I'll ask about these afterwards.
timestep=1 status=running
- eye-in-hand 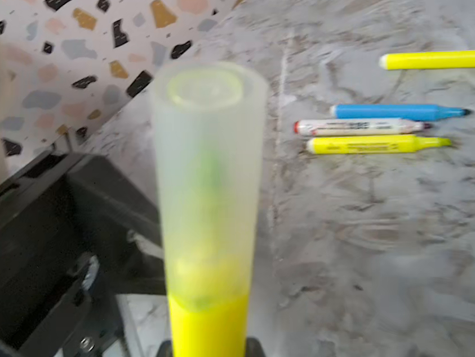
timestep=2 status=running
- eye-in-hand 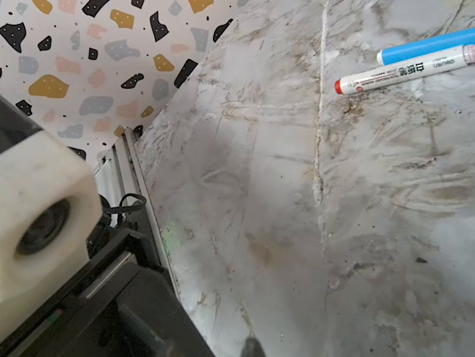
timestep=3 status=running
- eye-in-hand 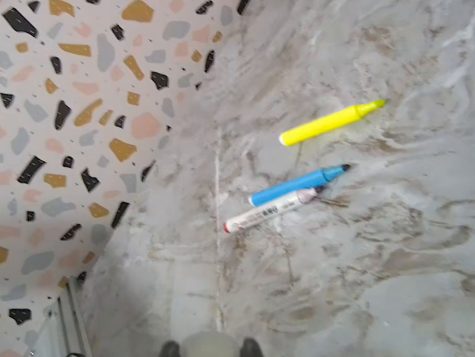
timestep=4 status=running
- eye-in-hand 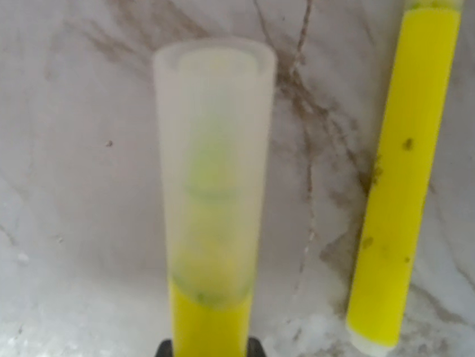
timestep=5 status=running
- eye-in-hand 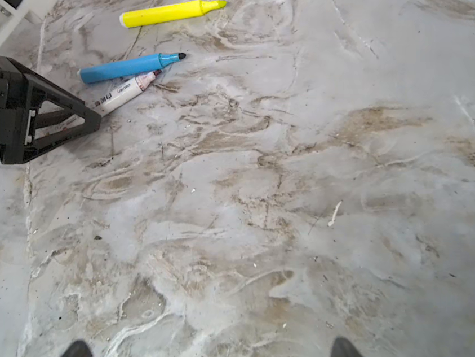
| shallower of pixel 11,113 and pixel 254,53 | Pixel 11,113 |
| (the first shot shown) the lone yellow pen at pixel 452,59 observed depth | 0.374 m |
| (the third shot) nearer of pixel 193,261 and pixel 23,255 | Pixel 193,261 |
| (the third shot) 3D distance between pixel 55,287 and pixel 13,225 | 0.143 m |
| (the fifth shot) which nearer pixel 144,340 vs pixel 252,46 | Pixel 144,340 |
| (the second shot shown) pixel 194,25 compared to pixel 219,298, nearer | Pixel 219,298 |
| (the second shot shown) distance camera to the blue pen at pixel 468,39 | 0.290 m |
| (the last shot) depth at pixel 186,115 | 0.340 m |
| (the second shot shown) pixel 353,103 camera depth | 0.357 m |
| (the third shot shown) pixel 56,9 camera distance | 0.631 m |
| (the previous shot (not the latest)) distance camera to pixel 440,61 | 0.110 m |
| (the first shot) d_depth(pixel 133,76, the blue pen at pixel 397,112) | 0.315 m |
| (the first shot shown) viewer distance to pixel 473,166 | 0.325 m |
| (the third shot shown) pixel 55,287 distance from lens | 0.737 m |
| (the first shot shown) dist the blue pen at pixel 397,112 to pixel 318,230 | 0.130 m |
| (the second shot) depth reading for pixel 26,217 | 0.087 m |
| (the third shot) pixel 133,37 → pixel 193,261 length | 0.441 m |
